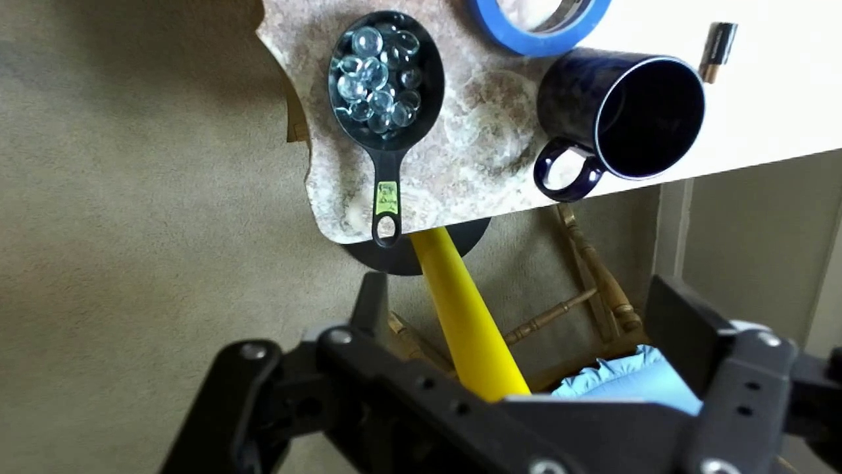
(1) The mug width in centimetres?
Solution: 8.1
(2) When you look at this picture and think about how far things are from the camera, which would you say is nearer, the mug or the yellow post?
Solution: mug
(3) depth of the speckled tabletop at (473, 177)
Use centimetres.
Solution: 41.5
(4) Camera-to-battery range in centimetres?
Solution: 39.9
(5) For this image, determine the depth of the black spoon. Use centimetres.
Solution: 35.5
